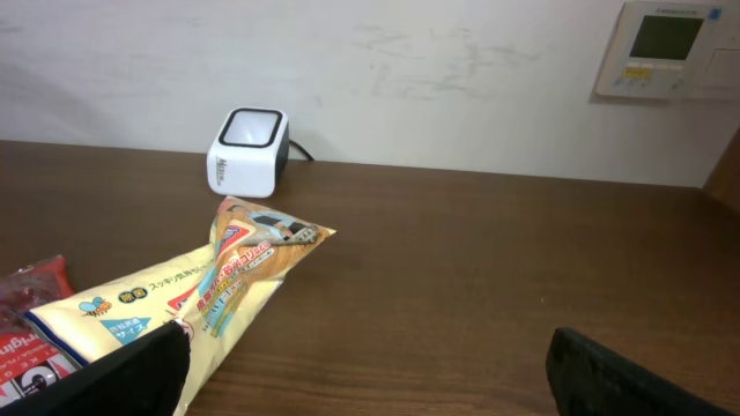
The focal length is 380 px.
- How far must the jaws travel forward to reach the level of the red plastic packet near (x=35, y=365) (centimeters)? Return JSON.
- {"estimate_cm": 10.1}
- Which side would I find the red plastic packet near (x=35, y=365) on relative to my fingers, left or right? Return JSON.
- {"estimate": "left"}
